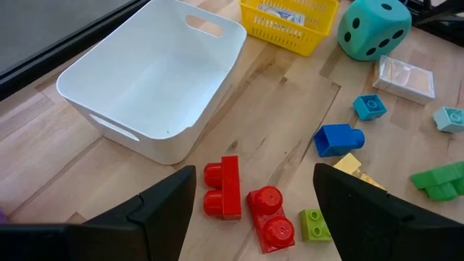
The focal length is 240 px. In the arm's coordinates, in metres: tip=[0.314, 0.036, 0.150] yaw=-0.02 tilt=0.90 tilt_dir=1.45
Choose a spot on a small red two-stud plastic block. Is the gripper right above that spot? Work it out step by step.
Small red two-stud plastic block: at (221, 200)
Going straight down, the gripper lands at: (225, 230)
Gap right in the image: about -0.006 m
Gap up in the image: about 0.025 m
Image right, in the arm's axes = (cos(yaw), sin(yaw)) = (cos(-0.02), sin(-0.02)) = (1.000, -0.020)
Image up, in the arm's axes = (-sin(yaw), cos(yaw)) = (0.020, 1.000)
Move = gap right * image right + gap up * image up = -0.006 * (1.000, -0.020) + 0.025 * (0.020, 1.000) = (-0.005, 0.025) m
Goal = tip + move = (0.314, 0.036) + (-0.005, 0.025) = (0.309, 0.061) m
Length of the move = sqrt((-0.005)^2 + 0.025^2) = 0.025 m
Lined up (within 0.02 m)? 0.025 >= 0.02, so no
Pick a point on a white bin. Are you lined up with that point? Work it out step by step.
White bin: at (143, 85)
Going straight down, the gripper lands at: (225, 230)
Gap right in the image: about -0.121 m
Gap up in the image: about 0.190 m
Image right, in the arm's axes = (cos(yaw), sin(yaw)) = (cos(-0.02), sin(-0.02)) = (1.000, -0.020)
Image up, in the arm's axes = (-sin(yaw), cos(yaw)) = (0.020, 1.000)
Move = gap right * image right + gap up * image up = -0.121 * (1.000, -0.020) + 0.190 * (0.020, 1.000) = (-0.117, 0.192) m
Goal = tip + move = (0.314, 0.036) + (-0.117, 0.192) = (0.197, 0.228) m
Length of the move = sqrt((-0.117)^2 + 0.192^2) = 0.225 m
Lined up (within 0.02 m)? 0.225 >= 0.02, so no
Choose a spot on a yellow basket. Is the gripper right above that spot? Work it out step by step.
Yellow basket: at (293, 36)
Going straight down, the gripper lands at: (225, 230)
Gap right in the image: about 0.102 m
Gap up in the image: about 0.291 m
Image right, in the arm's axes = (cos(yaw), sin(yaw)) = (cos(-0.02), sin(-0.02)) = (1.000, -0.020)
Image up, in the arm's axes = (-sin(yaw), cos(yaw)) = (0.020, 1.000)
Move = gap right * image right + gap up * image up = 0.102 * (1.000, -0.020) + 0.291 * (0.020, 1.000) = (0.108, 0.289) m
Goal = tip + move = (0.314, 0.036) + (0.108, 0.289) = (0.422, 0.325) m
Length of the move = sqrt(0.108^2 + 0.289^2) = 0.309 m
Lined up (within 0.02 m)? 0.309 >= 0.02, so no
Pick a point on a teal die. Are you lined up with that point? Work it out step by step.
Teal die: at (374, 25)
Going straight down, the gripper lands at: (225, 230)
Gap right in the image: about 0.223 m
Gap up in the image: about 0.296 m
Image right, in the arm's axes = (cos(yaw), sin(yaw)) = (cos(-0.02), sin(-0.02)) = (1.000, -0.020)
Image up, in the arm's axes = (-sin(yaw), cos(yaw)) = (0.020, 1.000)
Move = gap right * image right + gap up * image up = 0.223 * (1.000, -0.020) + 0.296 * (0.020, 1.000) = (0.229, 0.292) m
Goal = tip + move = (0.314, 0.036) + (0.229, 0.292) = (0.543, 0.328) m
Length of the move = sqrt(0.229^2 + 0.292^2) = 0.371 m
Lined up (within 0.02 m)? 0.371 >= 0.02, so no
